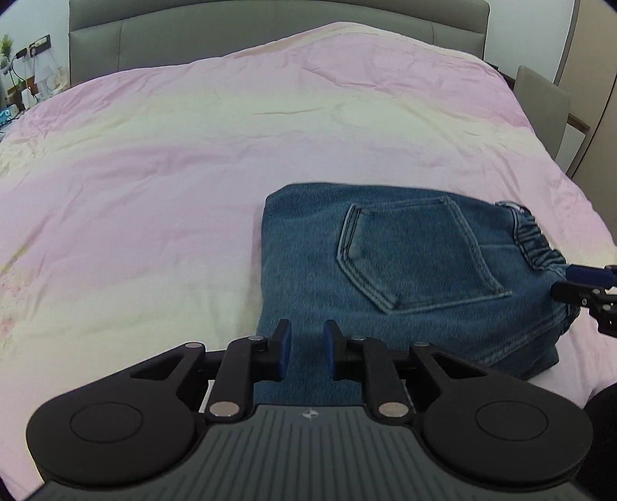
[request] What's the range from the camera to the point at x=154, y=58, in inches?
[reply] It's roughly 34.5in from the lens.
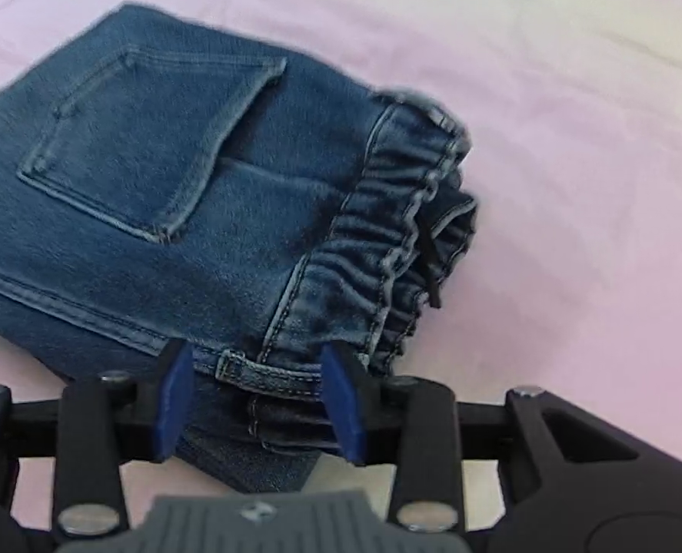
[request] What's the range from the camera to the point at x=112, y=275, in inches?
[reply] It's roughly 10.1in from the lens.
